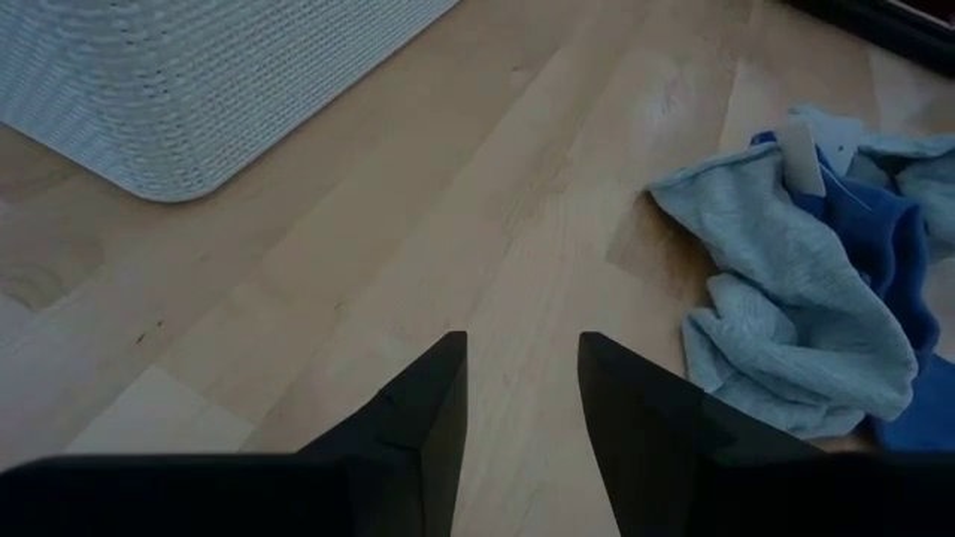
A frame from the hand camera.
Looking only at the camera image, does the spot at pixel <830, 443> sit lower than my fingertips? Yes.
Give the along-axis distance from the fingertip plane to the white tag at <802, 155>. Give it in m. The white tag at <802, 155> is 0.136 m ahead.
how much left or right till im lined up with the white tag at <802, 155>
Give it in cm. It's 14.1 cm right.
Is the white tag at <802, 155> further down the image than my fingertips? No.
